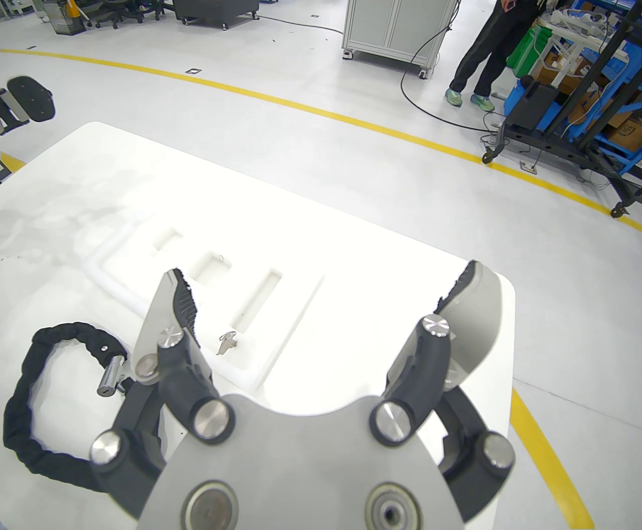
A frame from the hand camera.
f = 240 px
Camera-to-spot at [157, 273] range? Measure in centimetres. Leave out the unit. 33.6
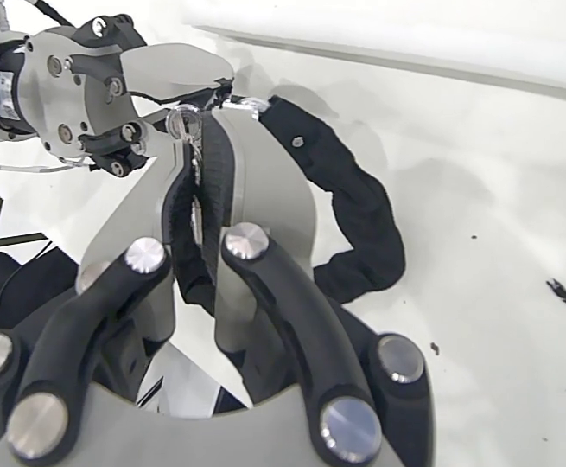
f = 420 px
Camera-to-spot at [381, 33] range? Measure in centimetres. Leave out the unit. 20.5
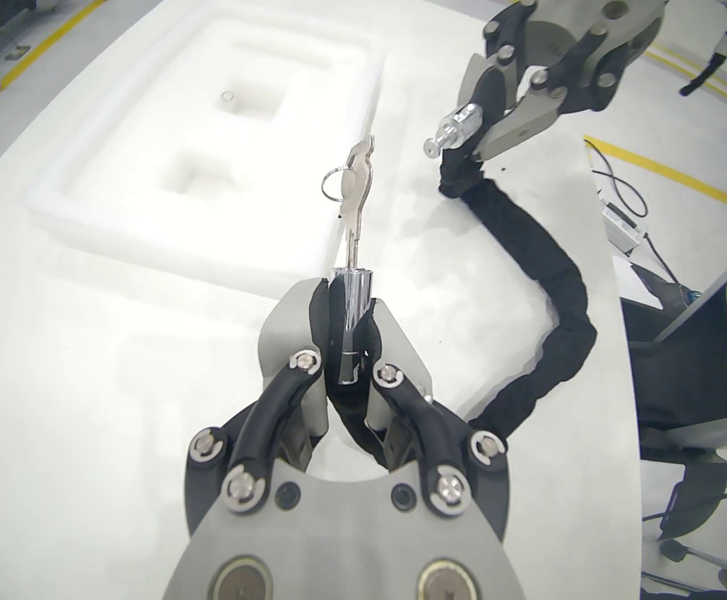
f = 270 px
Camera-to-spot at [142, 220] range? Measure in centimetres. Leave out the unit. 16.4
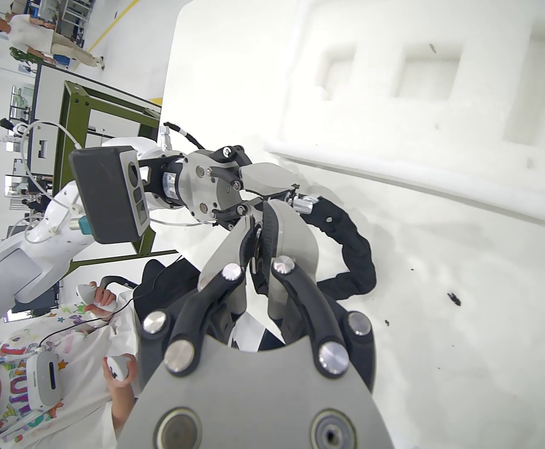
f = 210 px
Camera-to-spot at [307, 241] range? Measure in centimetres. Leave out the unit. 9.1
